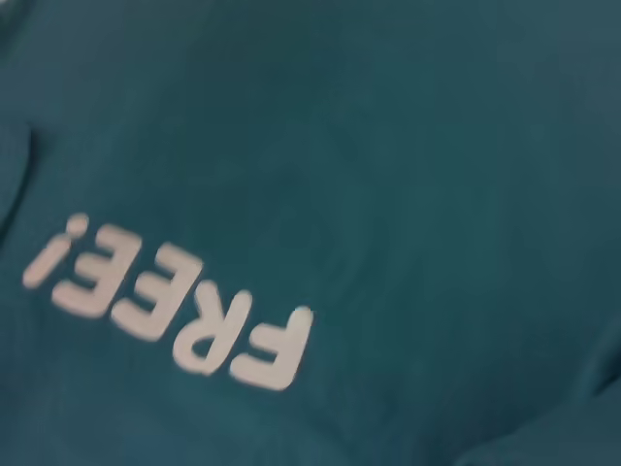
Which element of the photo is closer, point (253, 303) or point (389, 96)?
point (253, 303)

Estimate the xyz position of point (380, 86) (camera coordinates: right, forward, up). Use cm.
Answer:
(4.3, 39.3, 9.9)

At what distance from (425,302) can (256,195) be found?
0.122 metres

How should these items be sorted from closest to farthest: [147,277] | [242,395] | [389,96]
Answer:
1. [242,395]
2. [147,277]
3. [389,96]

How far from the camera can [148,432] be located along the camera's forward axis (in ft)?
0.987

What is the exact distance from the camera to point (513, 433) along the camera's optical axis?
0.919 ft

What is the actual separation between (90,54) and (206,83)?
0.099 m

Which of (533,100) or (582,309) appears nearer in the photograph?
(582,309)

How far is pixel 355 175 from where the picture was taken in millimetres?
362

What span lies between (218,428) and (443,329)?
126 millimetres

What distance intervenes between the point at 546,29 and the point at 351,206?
0.187m

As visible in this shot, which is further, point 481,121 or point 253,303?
point 481,121

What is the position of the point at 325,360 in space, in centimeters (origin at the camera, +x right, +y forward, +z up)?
(0.5, 30.8, -6.6)

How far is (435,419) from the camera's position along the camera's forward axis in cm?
28.8

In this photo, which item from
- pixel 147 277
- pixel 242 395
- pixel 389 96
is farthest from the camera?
pixel 389 96

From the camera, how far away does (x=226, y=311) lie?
328 mm

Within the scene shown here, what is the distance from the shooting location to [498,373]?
0.295 m

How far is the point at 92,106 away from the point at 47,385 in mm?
197

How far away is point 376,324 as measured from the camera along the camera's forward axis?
0.314m

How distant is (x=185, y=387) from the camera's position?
1.016 feet

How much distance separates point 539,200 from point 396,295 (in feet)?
0.332

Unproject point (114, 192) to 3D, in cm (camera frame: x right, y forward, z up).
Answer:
(-12.8, 37.7, 2.7)

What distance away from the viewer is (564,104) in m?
0.369
